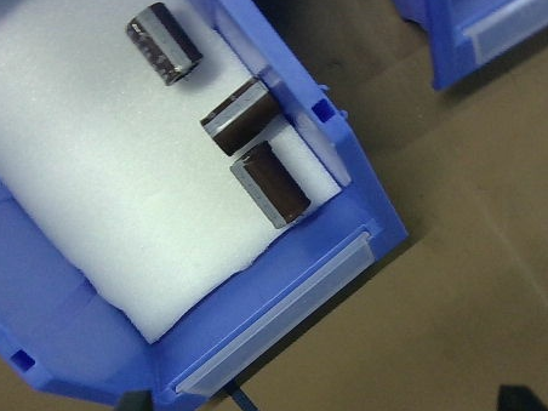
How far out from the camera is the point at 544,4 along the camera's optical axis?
328 mm

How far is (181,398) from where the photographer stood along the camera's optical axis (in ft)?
1.124

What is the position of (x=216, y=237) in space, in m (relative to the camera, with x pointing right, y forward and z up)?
(-0.039, 0.377, -0.021)

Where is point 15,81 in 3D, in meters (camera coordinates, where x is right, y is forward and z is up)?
(-0.164, 0.356, 0.078)

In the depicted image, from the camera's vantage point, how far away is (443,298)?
1.415 feet

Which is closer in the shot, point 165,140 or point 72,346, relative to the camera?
point 72,346

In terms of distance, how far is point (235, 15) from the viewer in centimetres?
23.9

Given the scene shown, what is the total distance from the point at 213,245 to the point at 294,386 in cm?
13.9

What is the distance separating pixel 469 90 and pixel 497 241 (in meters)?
0.117

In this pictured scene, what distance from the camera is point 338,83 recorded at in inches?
15.82

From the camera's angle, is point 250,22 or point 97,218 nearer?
point 250,22

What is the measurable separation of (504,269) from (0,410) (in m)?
0.397

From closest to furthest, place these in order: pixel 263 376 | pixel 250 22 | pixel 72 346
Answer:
1. pixel 250 22
2. pixel 72 346
3. pixel 263 376

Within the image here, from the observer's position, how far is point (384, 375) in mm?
438

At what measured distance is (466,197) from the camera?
420mm

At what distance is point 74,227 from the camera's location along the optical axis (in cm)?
37.3

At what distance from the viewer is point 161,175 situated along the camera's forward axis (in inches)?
14.55

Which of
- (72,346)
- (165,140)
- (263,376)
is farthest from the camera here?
(263,376)

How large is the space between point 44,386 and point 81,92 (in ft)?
0.594

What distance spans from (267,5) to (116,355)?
0.826 feet

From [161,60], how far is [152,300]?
0.158m

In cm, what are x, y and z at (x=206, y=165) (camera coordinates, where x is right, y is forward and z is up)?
(-4.4, 37.2, 2.7)

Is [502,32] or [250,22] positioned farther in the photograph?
[502,32]
